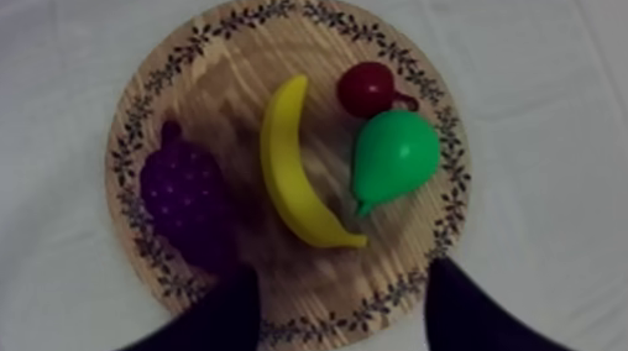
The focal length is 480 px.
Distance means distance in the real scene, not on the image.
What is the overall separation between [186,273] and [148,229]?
45mm

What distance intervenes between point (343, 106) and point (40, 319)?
0.31 m

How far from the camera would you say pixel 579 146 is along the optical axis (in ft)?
1.44

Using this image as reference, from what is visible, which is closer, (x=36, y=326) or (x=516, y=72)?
(x=36, y=326)

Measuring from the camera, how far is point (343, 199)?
1.292 ft

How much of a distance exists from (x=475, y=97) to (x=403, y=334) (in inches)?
8.87

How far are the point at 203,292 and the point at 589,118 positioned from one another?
1.359ft

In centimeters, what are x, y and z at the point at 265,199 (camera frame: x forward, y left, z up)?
(38.5, 3.9, -1.9)

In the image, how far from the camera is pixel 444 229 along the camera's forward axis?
39.4 cm

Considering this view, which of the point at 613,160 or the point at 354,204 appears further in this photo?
the point at 613,160

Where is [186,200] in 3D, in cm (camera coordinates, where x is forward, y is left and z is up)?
(32.9, 9.0, -1.7)

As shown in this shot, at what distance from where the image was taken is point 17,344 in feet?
1.10

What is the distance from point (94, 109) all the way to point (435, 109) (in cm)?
29.3

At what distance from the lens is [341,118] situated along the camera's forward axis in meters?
0.40

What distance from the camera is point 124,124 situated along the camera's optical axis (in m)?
0.37

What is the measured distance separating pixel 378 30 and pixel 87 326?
1.169ft

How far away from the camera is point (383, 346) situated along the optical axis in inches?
15.15

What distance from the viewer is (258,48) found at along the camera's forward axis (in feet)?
1.31

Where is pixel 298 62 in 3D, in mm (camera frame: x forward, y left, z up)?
(403, 14, 96)

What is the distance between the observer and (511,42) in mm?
440
